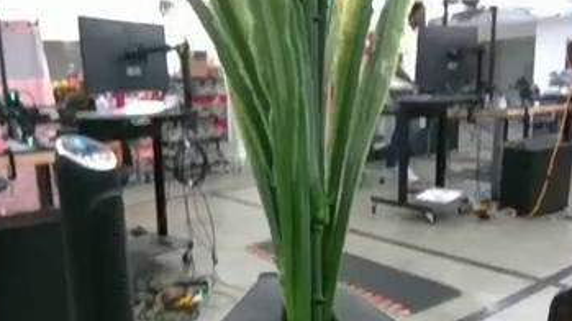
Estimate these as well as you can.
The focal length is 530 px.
Input: If I'm looking through this camera, how far away is point 145,84?
Options: 1.7 meters | 3.2 meters
Output: 3.2 meters
Input: Looking at this photo, what's the depth of point 541,107?
Options: 22.1 meters | 48.1 meters | 10.2 meters | 4.7 meters
Output: 4.7 meters
Input: quick check: point 146,179 or point 51,153 closer to cam?
Options: point 51,153 | point 146,179
Output: point 51,153
Input: Does point 543,271 sit beyond the 2 meters mark from the camera?
Options: No | Yes
Output: Yes
Input: How far apart, point to point, are point 145,84 and point 541,107?
Options: 3.3 meters | 10.1 meters | 17.7 meters | 5.8 meters
Output: 3.3 meters
Input: Work out how far point 115,81 is from the camera's viewpoint.
Options: 1.5 meters | 3.0 meters
Output: 3.0 meters
Input: What's the range from the camera to point 497,300?
Options: 2.7 meters | 4.6 meters | 7.8 meters | 1.6 meters
Output: 2.7 meters
Input: How far do you reckon point 51,153 is from point 146,179?
Options: 1.5 meters | 0.9 meters
Output: 1.5 meters
